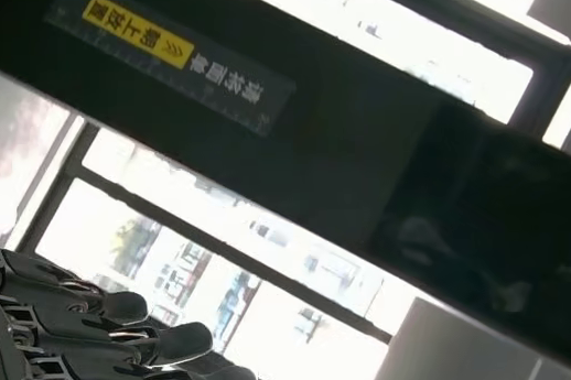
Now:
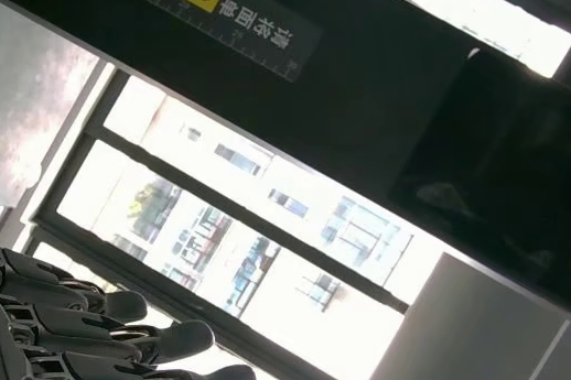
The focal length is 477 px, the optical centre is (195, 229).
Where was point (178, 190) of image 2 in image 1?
[158, 225]
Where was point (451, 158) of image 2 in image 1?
[425, 208]
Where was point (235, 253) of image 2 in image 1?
[217, 286]
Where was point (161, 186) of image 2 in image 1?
[141, 222]
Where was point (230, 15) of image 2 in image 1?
[201, 71]
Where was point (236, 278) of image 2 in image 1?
[219, 310]
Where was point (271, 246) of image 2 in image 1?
[253, 278]
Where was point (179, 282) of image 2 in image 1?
[161, 317]
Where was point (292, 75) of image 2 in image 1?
[264, 129]
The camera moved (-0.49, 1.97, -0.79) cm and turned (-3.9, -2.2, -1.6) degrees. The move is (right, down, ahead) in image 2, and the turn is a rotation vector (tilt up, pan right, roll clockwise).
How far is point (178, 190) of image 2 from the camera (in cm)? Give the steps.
Match in image 1: (158, 225)
Lens distortion: small
With the camera's turn undone = (158, 225) rotated by (3.9, 2.2, 1.6) degrees = (177, 192)
Shift in y = 192 - 190 = 2 px, too small to triangulate
Estimated depth ~ 299.1 cm
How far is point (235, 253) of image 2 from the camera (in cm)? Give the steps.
Match in image 1: (217, 286)
Lens distortion: small
With the camera's turn undone = (217, 286) rotated by (3.9, 2.2, 1.6) degrees = (234, 254)
Shift in x = 234 - 235 = -1 px, too small to triangulate
Estimated depth ~ 297.5 cm
